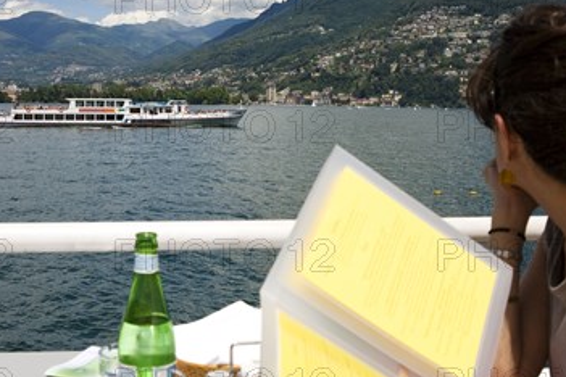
Question: The yellow menu page at x=397, y=273 — how wide is it in reality?
Answer: 13 cm

Question: How far from the yellow menu page at x=397, y=273 is the green glass bottle at x=144, y=339?
Answer: 35 cm

Question: Estimate the physical length of the yellow menu page at x=397, y=273 from the picture.
Answer: 23 cm

Question: Estimate how far from the lens the yellow menu page at x=397, y=273 is.
Answer: 135 cm

